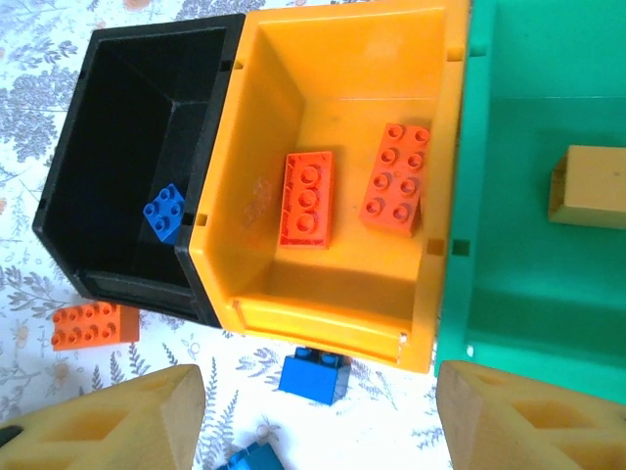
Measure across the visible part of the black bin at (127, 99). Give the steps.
Physical size ≈ 18.2 cm
Edges: (122, 303), (147, 25)
Apparent size = √((147 − 122)² + (303 − 25)²) = 279 px
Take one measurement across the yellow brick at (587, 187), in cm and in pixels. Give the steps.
Physical size ≈ 4.1 cm
Edges: (586, 225), (590, 146)
Apparent size = √((590 − 586)² + (225 − 146)²) = 79 px
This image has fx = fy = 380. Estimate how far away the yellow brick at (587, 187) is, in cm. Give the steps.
Depth = focal length × physical size ÷ apparent size = 380 × 4.1 ÷ 79 = 19.7 cm
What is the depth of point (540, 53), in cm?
19.0
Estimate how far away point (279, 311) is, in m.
0.204
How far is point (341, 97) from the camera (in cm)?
26.5
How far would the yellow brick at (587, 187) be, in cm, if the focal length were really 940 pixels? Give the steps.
Depth = focal length × physical size ÷ apparent size = 940 × 4.1 ÷ 79 = 48.8 cm
